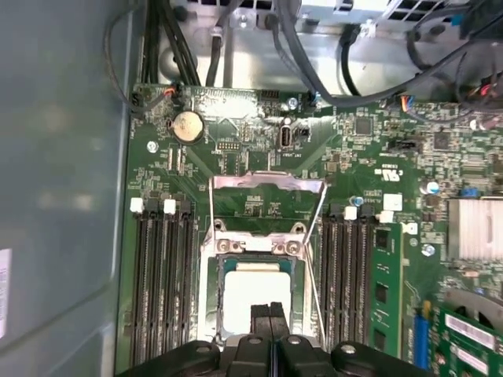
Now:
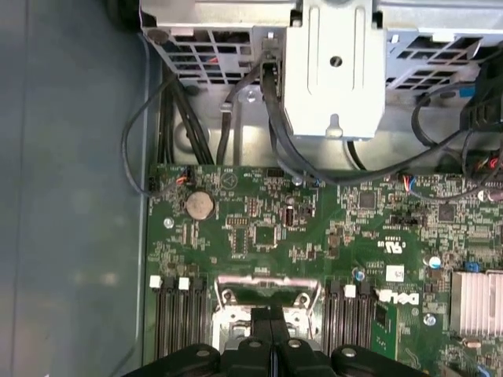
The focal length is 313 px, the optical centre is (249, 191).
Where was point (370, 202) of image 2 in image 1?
[366, 128]
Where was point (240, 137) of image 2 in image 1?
[230, 64]
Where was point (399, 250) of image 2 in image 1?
[396, 178]
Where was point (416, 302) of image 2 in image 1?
[415, 232]
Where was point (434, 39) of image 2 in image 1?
out of view
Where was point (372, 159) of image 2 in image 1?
[368, 87]
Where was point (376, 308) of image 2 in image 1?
[376, 234]
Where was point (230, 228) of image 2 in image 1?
[221, 153]
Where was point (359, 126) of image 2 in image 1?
out of view
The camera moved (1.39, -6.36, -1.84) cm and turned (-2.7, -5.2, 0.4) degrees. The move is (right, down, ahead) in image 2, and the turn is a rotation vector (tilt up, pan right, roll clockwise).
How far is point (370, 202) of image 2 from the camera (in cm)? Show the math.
Match in image 1: (366, 128)
Lens distortion: small
Without the rotation = (366, 128) rotated by (2.7, 5.2, -0.4) degrees = (401, 109)
Shift in y = 109 - 202 = -93 px
Pixels from centre = 109 - 191 = -82 px
Depth = (focal length · move down - pixels from centre · move ahead) / shift = (313 · (-6.36) - (-82) · (-1.84)) / (-93) = (-1990.68 - 150.88) / (-93) = -2141.56 / (-93) = 23.0 cm
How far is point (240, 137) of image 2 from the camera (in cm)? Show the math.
Match in image 1: (230, 64)
Lens distortion: small
Without the rotation = (230, 64) rotated by (2.7, 5.2, -0.4) degrees = (257, 47)
Shift in y = 47 - 137 = -90 px
Pixels from centre = 47 - 191 = -144 px
Depth = (focal length · move down - pixels from centre · move ahead) / shift = (313 · (-6.36) - (-144) · (-1.84)) / (-90) = (-1990.68 - 264.96) / (-90) = -2255.64 / (-90) = 25.1 cm
